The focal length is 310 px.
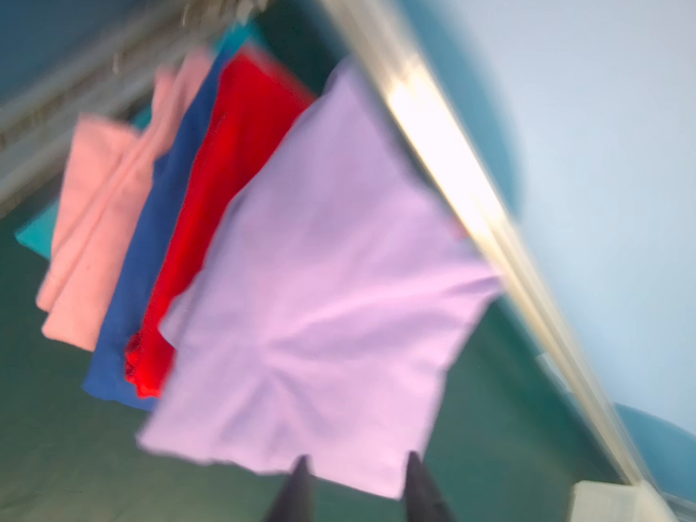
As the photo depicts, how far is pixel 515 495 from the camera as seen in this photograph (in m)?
0.472

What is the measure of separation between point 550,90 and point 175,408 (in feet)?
1.051

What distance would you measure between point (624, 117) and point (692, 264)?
0.500ft

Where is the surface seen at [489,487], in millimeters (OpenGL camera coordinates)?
(207, -309, -435)

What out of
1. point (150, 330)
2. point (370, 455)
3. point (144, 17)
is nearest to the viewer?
point (150, 330)

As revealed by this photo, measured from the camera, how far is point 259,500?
0.854 feet

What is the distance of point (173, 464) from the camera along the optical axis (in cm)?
23.0

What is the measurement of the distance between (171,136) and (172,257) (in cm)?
9.3

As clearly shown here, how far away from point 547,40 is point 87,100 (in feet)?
1.038

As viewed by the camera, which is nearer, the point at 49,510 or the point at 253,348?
the point at 253,348

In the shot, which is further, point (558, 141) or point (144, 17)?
point (558, 141)

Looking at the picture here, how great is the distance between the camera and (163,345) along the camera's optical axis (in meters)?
0.156

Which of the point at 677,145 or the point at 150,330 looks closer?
the point at 150,330

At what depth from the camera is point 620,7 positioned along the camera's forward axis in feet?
0.640

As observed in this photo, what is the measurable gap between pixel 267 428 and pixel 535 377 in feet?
1.705

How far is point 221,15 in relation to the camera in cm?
27.1

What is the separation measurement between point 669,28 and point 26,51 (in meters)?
0.383

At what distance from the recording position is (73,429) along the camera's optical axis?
7.95 inches

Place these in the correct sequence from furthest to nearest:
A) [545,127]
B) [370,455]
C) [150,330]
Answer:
[545,127], [370,455], [150,330]

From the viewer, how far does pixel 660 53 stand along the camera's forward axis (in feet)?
0.653

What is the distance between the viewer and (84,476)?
203mm

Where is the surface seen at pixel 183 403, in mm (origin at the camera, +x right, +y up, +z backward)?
(-74, -60, -141)

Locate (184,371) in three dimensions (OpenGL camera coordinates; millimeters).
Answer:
(-73, -47, -142)
